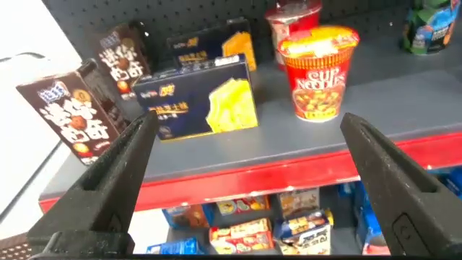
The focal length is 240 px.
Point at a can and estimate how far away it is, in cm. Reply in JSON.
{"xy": [316, 50], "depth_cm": 26.9}
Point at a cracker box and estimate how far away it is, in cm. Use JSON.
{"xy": [68, 97], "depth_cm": 29.6}
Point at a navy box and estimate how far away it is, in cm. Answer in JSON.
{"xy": [199, 97], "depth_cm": 32.3}
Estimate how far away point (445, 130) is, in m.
0.285
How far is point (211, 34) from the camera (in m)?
0.451
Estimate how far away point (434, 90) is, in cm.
34.0
